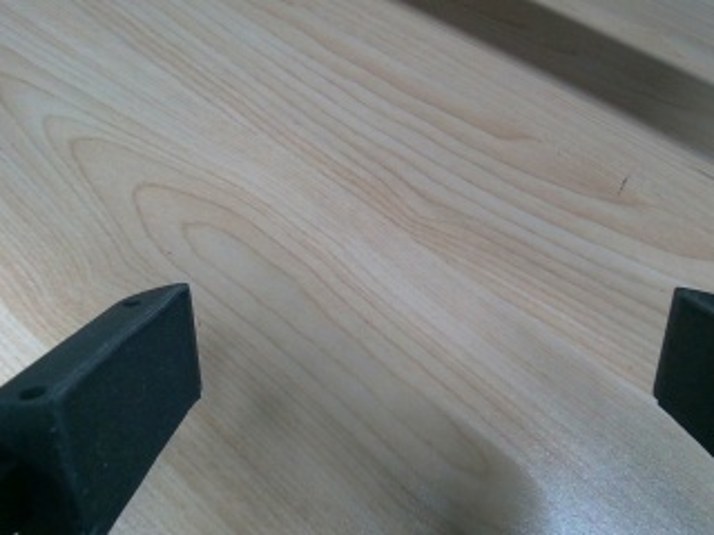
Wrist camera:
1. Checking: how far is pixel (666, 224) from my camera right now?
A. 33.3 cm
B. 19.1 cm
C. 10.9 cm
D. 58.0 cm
B
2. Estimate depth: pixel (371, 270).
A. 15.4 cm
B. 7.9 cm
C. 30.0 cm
A
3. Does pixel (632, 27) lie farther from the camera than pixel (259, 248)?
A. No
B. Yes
B
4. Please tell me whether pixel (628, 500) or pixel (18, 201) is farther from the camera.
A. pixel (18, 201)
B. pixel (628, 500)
A
